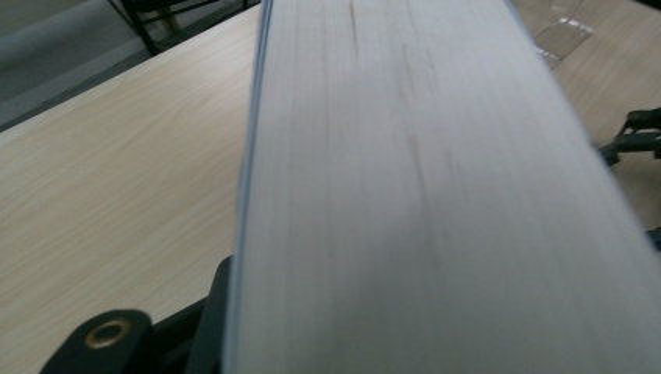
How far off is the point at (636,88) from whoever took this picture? Roughly 14.8 in
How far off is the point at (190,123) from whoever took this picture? Roughly 14.5 in
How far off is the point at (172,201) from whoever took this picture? Roughly 12.6 in
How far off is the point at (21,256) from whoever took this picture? Roughly 11.7 in
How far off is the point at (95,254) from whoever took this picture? Roughly 11.6 in
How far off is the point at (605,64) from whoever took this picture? Roughly 15.6 in
